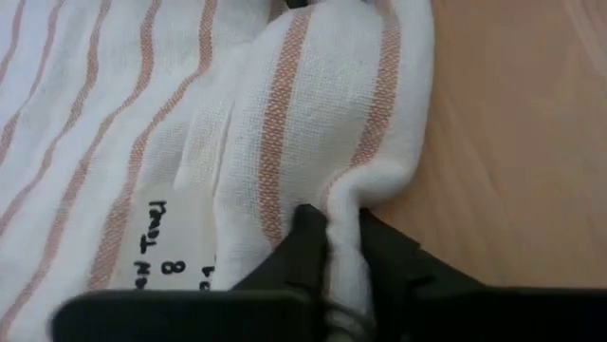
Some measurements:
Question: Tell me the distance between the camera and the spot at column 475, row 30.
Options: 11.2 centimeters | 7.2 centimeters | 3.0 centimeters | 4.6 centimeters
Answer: 11.2 centimeters

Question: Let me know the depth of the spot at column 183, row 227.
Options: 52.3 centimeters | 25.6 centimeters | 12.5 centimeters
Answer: 12.5 centimeters

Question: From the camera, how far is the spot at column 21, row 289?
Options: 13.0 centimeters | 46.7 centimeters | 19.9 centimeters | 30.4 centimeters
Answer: 13.0 centimeters

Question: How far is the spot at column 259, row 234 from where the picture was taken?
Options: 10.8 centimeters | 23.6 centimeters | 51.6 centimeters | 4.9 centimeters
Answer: 10.8 centimeters

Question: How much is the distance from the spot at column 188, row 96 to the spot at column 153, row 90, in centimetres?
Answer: 2.3 centimeters.

